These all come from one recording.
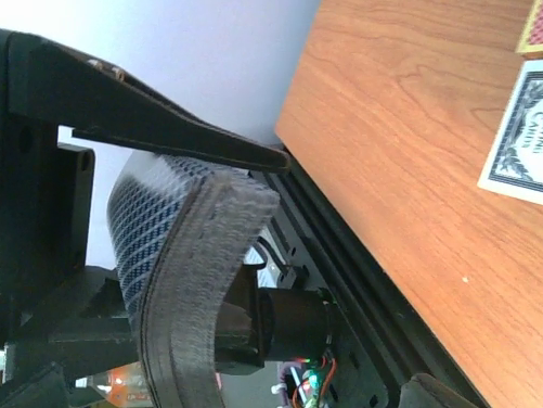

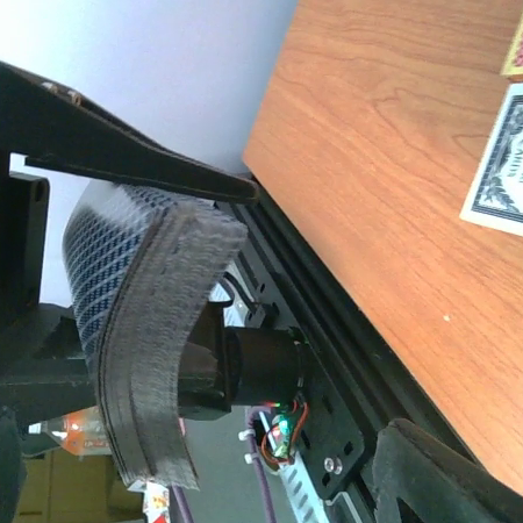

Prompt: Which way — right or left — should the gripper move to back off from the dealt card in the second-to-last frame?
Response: left

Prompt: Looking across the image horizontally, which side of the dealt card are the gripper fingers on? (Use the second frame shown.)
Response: left

